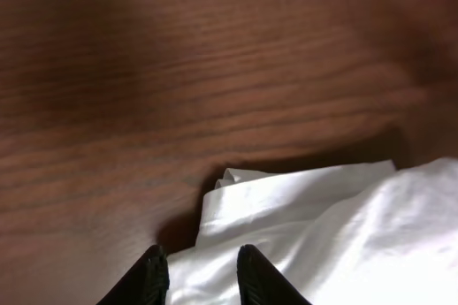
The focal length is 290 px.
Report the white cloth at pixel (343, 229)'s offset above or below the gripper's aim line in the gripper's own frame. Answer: Down: 4.5 centimeters
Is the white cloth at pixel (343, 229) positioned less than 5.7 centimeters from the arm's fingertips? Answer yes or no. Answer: No
